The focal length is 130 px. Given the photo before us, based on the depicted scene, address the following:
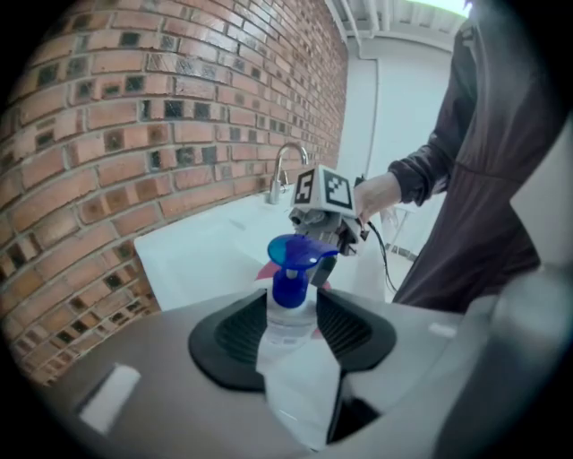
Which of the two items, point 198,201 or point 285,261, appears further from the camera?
point 198,201

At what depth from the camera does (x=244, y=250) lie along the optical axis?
333 mm

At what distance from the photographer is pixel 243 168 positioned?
18.28 inches

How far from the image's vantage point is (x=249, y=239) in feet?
1.21

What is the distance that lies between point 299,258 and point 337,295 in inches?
1.75

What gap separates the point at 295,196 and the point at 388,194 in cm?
17.3

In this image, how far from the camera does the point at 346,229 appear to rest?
186 millimetres

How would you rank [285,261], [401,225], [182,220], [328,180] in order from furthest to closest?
[401,225]
[182,220]
[328,180]
[285,261]

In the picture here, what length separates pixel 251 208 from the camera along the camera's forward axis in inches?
19.93

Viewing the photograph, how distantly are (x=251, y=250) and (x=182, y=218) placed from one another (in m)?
0.23

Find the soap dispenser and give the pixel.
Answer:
(288,270)

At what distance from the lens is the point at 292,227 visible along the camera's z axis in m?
0.47

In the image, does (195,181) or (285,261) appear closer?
(285,261)

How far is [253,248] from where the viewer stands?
34.4 centimetres

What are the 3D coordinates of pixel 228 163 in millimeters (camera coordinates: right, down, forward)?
(-196, -209, 403)

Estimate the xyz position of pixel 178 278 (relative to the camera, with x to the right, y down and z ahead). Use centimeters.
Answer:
(-22.0, 10.4, 21.9)

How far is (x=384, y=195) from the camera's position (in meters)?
0.21

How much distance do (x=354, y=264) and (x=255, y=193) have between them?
0.46m
